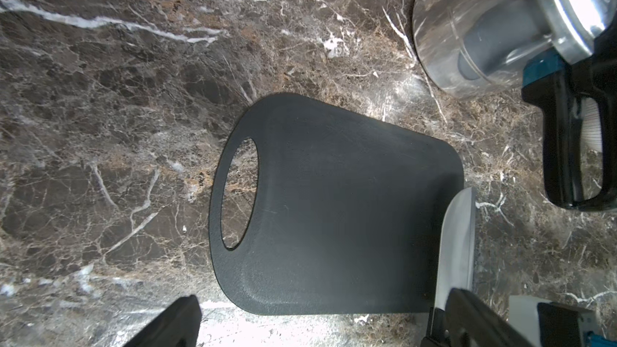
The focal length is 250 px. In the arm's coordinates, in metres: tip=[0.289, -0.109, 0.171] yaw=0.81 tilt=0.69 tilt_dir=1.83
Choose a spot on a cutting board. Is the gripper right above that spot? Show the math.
Cutting board: pixel (337, 248)
Going straight down, the gripper lands at: (253, 241)
Offset right in the picture: about 0.090 m
Offset up in the picture: about -0.014 m
Picture right, in the arm's axes = (cos(yaw), sin(yaw)) = (cos(0.81), sin(0.81)) = (0.689, 0.724)
Picture up, in the arm's axes = (-sin(yaw), cos(yaw)) = (-0.724, 0.689)
Move = offset right * picture right + offset up * picture up = 0.090 * (0.689, 0.724) + (-0.014) * (-0.724, 0.689) = (0.072, 0.056) m
Goal = tip + move = (0.289, -0.109) + (0.072, 0.056) = (0.361, -0.053) m
Distance to move = sqrt(0.072^2 + 0.056^2) = 0.091 m
Lined up (within 0.02 m)? 0.091 >= 0.02, so no
